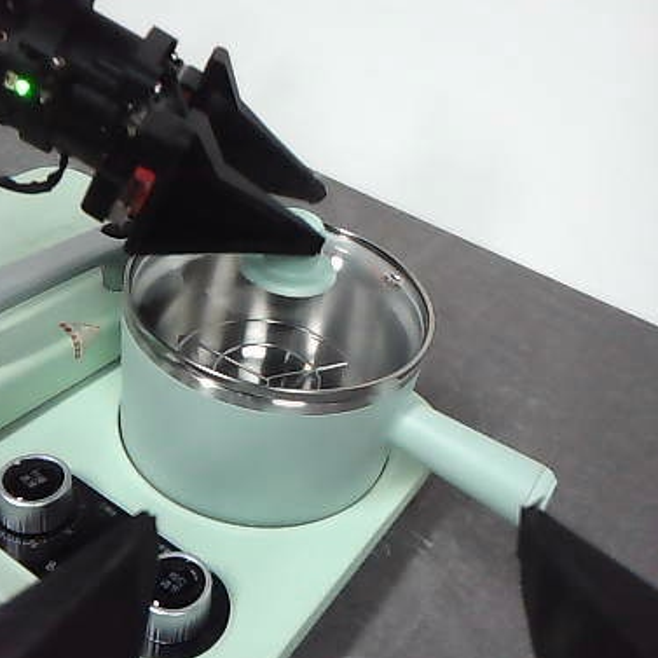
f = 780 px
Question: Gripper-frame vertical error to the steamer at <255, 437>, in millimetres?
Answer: 95 down

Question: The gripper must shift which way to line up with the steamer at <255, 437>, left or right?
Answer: left

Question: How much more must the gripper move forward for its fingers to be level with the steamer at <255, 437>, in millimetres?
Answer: 212

